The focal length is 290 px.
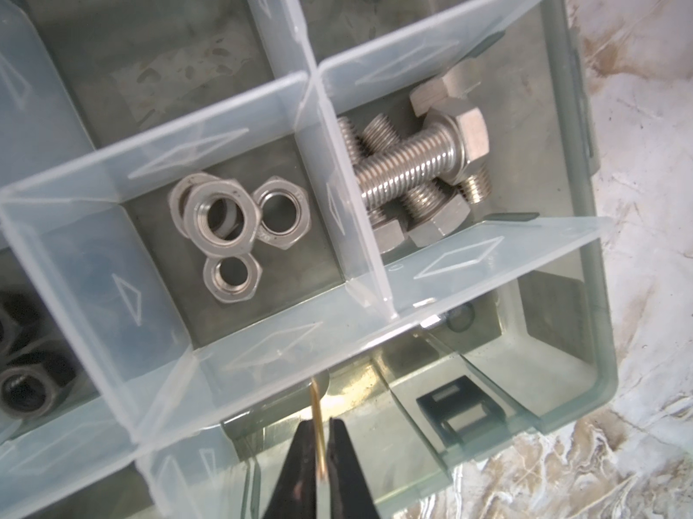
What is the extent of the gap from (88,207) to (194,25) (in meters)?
0.073

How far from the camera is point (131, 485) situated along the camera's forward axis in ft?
0.410

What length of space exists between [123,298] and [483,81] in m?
0.141

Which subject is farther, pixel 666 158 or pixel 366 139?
pixel 666 158

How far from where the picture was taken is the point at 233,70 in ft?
0.368

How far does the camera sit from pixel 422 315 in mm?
83

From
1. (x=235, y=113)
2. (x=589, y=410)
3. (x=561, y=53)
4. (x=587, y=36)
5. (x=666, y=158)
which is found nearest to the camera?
(x=235, y=113)

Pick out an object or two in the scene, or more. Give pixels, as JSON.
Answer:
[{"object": "thin brass screw", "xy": [316, 405]}, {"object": "clear divider", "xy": [476, 265]}, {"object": "organiser box", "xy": [589, 251]}]

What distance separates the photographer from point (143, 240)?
0.111 metres

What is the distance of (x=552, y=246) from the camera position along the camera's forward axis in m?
0.093

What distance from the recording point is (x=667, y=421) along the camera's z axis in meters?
0.201

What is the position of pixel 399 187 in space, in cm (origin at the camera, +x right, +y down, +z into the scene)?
(1.8, -2.3, 10.2)

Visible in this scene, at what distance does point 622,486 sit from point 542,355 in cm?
15.1

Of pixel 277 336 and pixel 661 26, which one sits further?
pixel 661 26

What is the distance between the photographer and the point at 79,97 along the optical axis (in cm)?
10.1

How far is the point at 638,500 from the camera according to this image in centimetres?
20.7

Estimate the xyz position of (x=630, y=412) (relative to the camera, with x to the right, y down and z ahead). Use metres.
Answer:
(0.176, 0.089, 0.193)

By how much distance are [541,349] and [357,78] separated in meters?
0.133
